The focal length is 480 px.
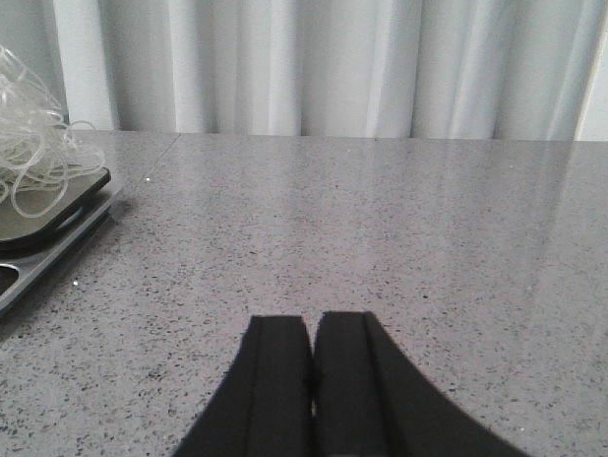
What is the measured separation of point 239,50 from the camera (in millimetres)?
664

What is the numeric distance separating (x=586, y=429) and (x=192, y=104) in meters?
0.593

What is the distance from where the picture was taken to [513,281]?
337 mm

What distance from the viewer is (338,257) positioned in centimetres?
35.8

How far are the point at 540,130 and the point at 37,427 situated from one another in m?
0.729

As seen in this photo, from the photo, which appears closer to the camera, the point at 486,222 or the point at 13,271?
the point at 13,271

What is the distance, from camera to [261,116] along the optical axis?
69.8cm

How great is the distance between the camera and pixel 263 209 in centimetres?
43.8

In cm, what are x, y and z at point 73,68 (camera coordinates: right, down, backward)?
(-31.0, -21.5, -65.0)

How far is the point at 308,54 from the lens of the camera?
67.4 cm

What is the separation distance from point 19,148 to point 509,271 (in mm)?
365

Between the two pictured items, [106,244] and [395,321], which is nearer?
[395,321]

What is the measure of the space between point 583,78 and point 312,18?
0.390m

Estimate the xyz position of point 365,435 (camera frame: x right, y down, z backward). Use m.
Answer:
(0.009, 0.031, -0.075)

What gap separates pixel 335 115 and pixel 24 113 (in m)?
0.447

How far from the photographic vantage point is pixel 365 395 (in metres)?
0.083

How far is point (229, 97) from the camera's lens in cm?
69.4

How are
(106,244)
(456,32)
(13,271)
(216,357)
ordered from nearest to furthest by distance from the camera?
(216,357) → (13,271) → (106,244) → (456,32)

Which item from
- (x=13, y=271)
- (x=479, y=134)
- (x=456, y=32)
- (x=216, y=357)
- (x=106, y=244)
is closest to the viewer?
(x=216, y=357)

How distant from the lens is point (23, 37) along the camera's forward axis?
646 millimetres

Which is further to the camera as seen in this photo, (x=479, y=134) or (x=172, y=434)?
(x=479, y=134)

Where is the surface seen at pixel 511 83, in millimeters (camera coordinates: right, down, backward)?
(297, -208, -698)

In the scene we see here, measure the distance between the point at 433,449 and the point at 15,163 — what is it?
37.4cm
